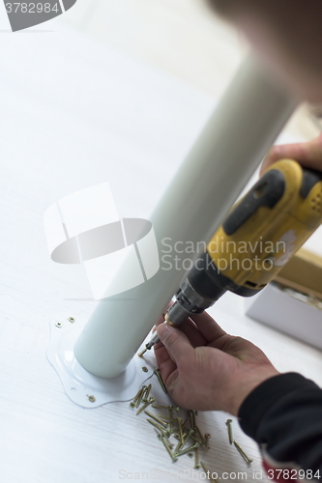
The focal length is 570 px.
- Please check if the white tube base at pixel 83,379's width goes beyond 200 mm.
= nope
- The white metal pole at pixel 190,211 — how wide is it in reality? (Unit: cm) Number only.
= 7.6
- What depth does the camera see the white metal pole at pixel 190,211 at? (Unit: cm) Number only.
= 72.0
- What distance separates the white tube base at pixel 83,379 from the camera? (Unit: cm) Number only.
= 83.0
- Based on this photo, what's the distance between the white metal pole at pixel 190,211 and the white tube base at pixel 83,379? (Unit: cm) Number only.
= 30.3
